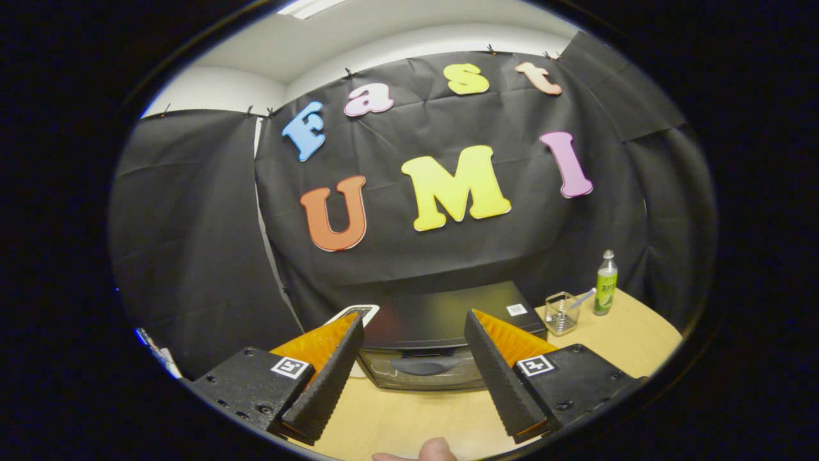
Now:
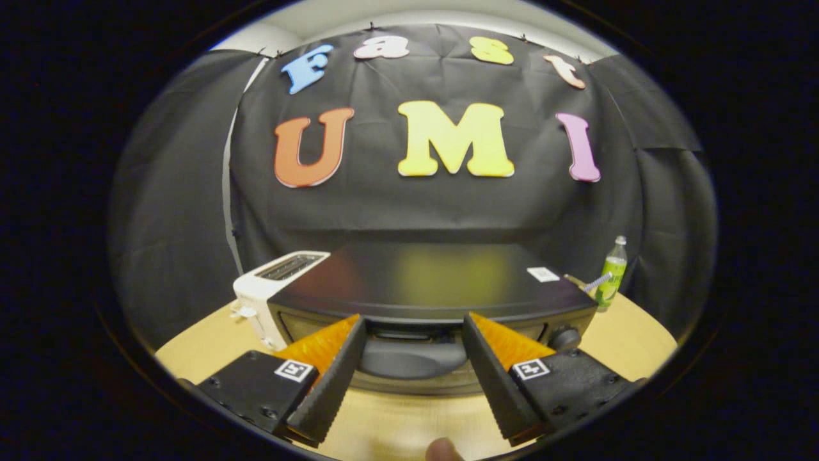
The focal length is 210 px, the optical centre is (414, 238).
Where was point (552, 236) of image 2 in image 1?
[556, 255]
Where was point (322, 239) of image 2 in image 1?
[365, 290]
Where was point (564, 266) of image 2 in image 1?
[568, 280]
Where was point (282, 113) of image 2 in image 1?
[300, 182]
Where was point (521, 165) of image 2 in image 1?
[516, 200]
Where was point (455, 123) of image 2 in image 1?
[452, 173]
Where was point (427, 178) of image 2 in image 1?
[438, 229]
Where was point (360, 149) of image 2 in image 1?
[379, 213]
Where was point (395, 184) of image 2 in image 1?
[414, 238]
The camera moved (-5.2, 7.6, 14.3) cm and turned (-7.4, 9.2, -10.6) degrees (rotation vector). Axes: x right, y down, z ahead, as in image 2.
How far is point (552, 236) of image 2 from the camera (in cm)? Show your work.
Match in image 1: (556, 255)
Lens distortion: too large to triangulate
Depth: about 57.4 cm
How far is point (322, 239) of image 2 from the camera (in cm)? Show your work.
Match in image 1: (365, 290)
Lens distortion: too large to triangulate
Depth: about 60.4 cm
